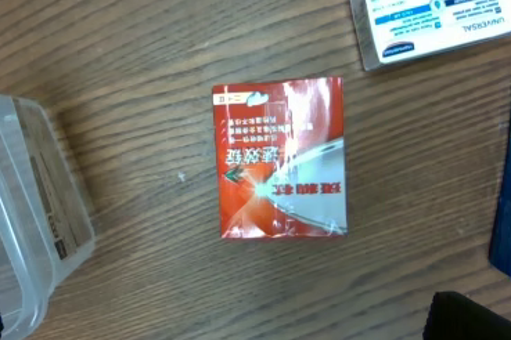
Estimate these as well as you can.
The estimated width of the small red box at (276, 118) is 0.068 meters.
